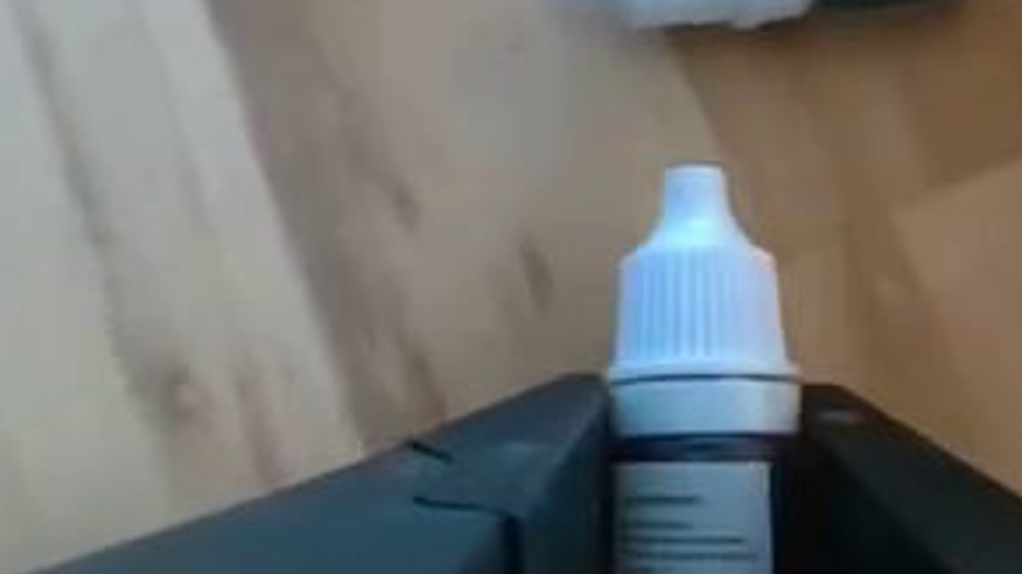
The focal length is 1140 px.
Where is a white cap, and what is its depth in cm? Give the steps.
Pixel: (694, 302)
Endpoints: (622, 302), (779, 298)
Apparent span = √((779 − 622)² + (302 − 298)²) = 157 px
Actual span ≈ 1.4 cm
Distance = focal length × actual span / apparent span = 1140 × 1.4 / 157 = 10.2 cm
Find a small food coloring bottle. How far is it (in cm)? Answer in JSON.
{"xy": [694, 519], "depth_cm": 9.1}
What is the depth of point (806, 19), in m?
0.12
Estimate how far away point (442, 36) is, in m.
0.12
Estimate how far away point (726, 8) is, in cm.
11.1
